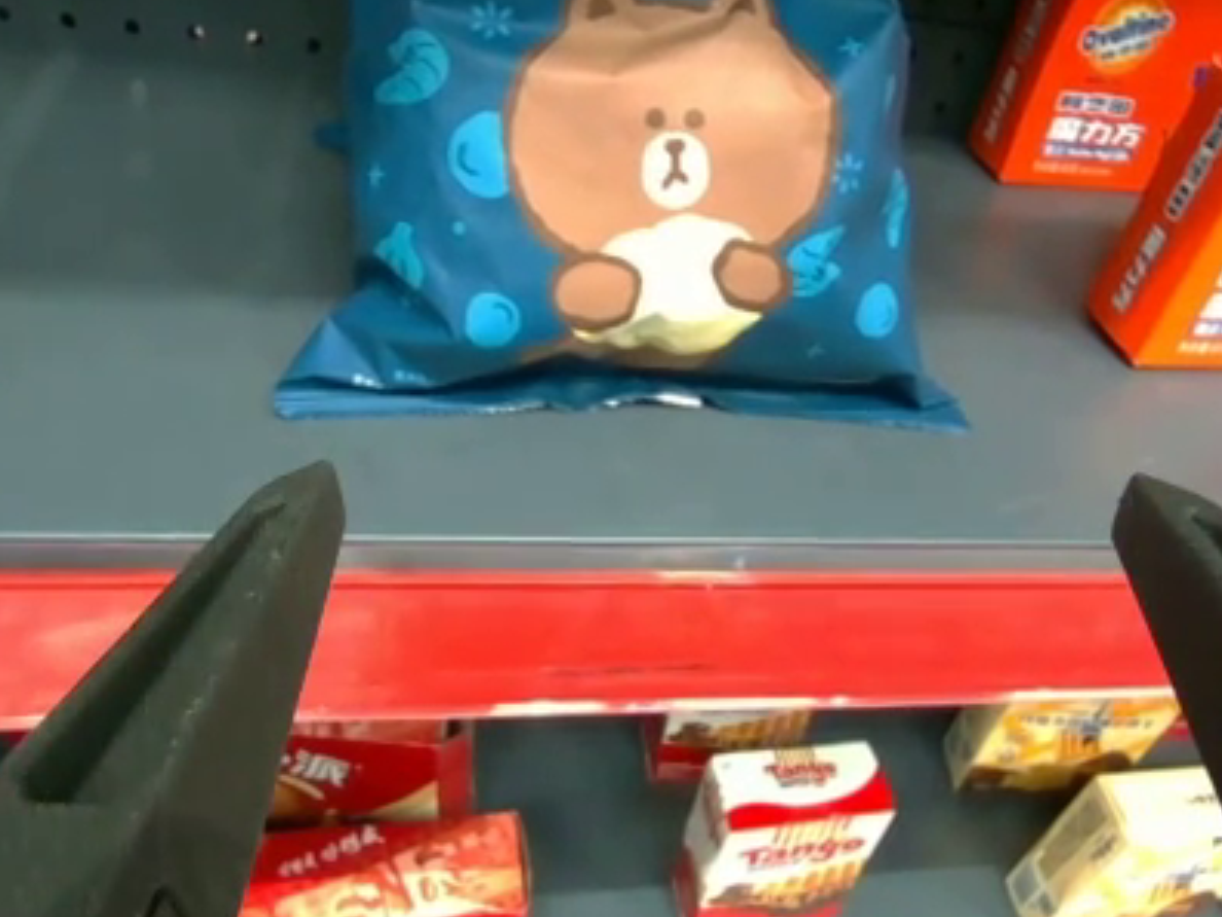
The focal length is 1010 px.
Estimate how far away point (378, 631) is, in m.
0.264
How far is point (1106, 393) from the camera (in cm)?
37.7
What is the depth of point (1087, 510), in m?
0.324
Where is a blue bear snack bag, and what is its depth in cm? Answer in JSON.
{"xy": [624, 131], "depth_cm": 27.7}
